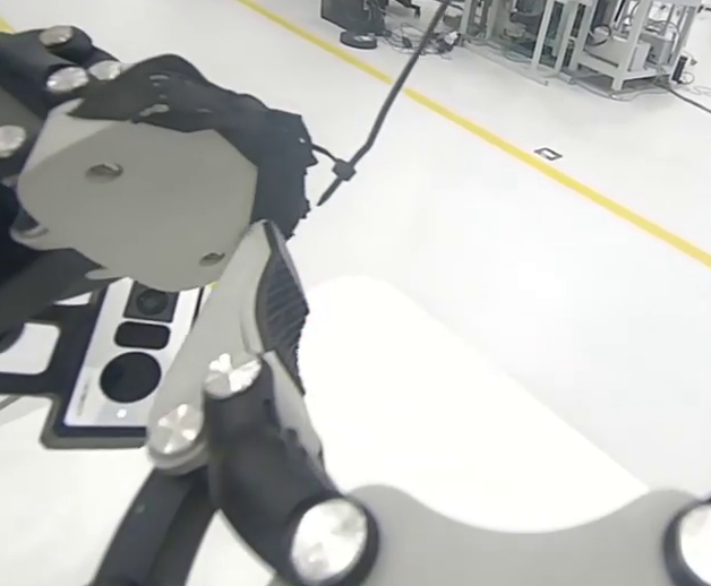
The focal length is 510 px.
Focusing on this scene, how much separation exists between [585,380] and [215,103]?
4.666ft

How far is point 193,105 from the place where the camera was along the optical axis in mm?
114

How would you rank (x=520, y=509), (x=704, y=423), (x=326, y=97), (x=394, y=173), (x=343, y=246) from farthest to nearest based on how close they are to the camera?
(x=326, y=97) > (x=394, y=173) > (x=343, y=246) > (x=704, y=423) > (x=520, y=509)

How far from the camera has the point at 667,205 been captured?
208.1cm

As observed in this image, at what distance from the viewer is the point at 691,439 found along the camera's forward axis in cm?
120.6

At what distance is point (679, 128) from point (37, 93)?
12.207 ft

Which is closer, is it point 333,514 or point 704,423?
point 333,514

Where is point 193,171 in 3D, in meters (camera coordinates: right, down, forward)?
(-0.034, -0.028, 0.126)

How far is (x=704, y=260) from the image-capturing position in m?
1.768

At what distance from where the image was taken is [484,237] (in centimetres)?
183.8

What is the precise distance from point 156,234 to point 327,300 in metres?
0.422

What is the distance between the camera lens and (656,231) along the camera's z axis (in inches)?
75.49

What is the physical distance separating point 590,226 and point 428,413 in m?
1.739

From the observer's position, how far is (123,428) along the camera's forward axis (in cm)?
22.6

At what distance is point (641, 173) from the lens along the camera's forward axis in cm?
232.4

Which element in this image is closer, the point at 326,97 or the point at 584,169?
the point at 584,169

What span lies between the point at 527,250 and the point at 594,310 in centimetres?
35.0

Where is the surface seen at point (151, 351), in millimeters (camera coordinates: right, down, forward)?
(-71, 18, 237)

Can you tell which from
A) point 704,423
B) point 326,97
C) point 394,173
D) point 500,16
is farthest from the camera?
point 500,16

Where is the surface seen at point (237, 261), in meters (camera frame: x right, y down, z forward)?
(-0.022, -0.007, 0.114)

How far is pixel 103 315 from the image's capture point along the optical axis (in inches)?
9.24

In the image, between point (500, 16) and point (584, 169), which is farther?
point (500, 16)

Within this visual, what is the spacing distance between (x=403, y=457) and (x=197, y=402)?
0.361m
